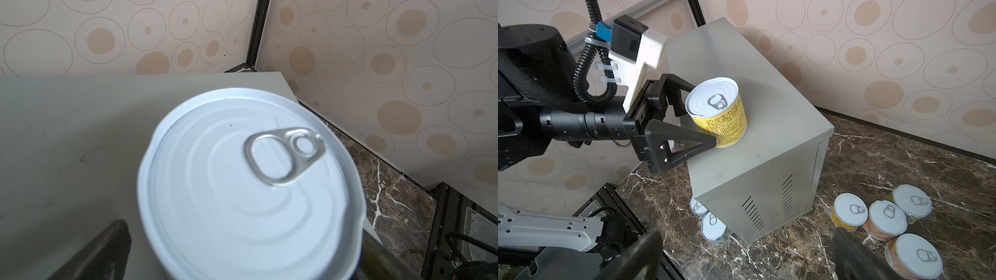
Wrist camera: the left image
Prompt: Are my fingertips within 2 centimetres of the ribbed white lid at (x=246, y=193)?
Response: no

